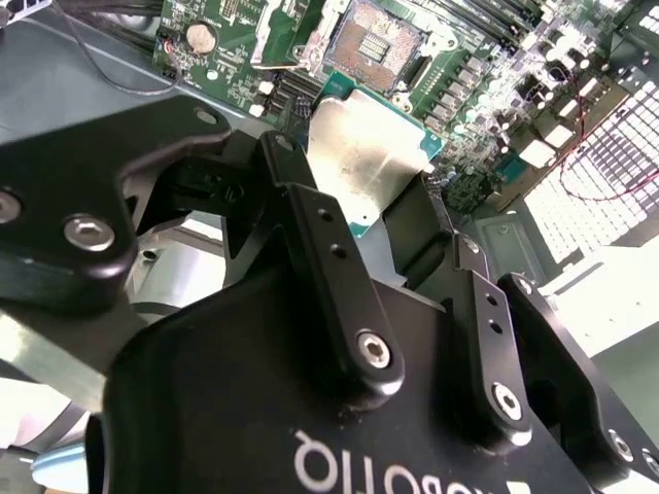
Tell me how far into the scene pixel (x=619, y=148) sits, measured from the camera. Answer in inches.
10.6 in from the camera.
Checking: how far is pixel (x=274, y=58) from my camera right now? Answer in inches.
Close to 11.9 in.
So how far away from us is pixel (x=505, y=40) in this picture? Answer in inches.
I'd say 11.2 in.
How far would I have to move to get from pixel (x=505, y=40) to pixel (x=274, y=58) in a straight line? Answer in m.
Close to 0.165 m.
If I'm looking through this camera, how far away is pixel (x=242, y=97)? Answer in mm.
323 mm or so.
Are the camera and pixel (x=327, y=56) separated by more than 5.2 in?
Yes.
